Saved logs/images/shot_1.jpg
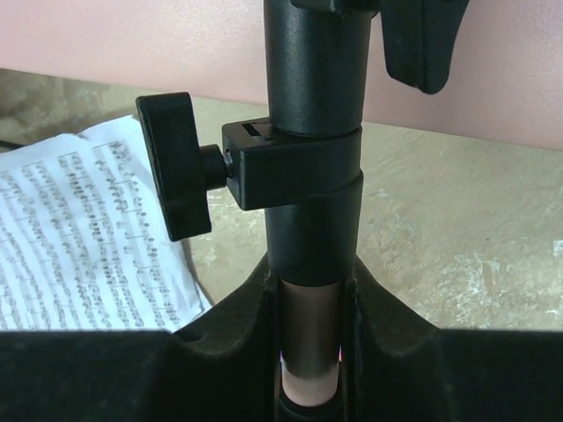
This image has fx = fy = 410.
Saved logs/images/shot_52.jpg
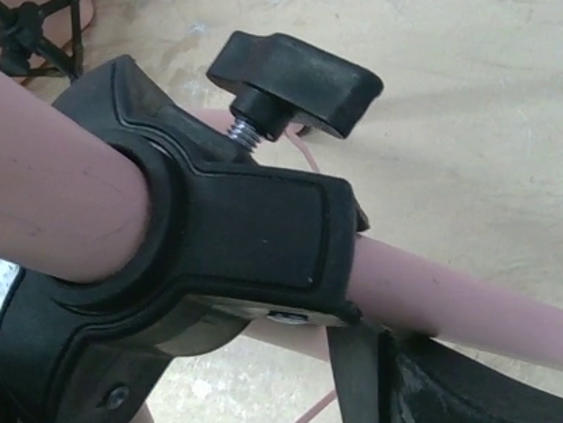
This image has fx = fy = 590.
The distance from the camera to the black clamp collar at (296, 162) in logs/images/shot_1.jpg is 88 mm.
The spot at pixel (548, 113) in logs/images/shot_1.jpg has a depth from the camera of 119 mm.
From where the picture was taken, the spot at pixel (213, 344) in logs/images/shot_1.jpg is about 68 mm away.
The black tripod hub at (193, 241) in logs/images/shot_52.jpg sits 92 mm from the camera.
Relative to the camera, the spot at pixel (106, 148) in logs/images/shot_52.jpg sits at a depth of 88 mm.
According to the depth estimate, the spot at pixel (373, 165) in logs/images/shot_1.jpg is 266 mm from the camera.
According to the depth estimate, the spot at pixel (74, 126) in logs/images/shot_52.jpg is 85 mm from the camera.
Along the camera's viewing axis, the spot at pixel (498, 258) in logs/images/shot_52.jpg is 342 mm out.
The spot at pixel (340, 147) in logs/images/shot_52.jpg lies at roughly 393 mm from the camera.
